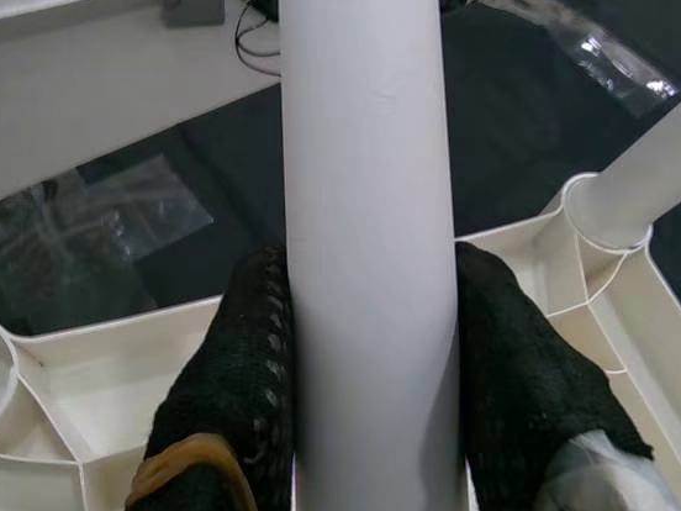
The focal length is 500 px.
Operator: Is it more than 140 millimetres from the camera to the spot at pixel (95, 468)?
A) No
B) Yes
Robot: B
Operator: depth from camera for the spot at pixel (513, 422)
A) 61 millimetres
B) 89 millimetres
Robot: A
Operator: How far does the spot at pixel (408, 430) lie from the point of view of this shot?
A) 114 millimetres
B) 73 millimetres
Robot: B
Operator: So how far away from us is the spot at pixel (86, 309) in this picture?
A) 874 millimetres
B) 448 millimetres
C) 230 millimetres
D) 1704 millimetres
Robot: C
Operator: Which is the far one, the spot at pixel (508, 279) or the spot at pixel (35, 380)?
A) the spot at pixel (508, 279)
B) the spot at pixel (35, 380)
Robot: B
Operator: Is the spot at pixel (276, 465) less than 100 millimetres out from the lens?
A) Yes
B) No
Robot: A
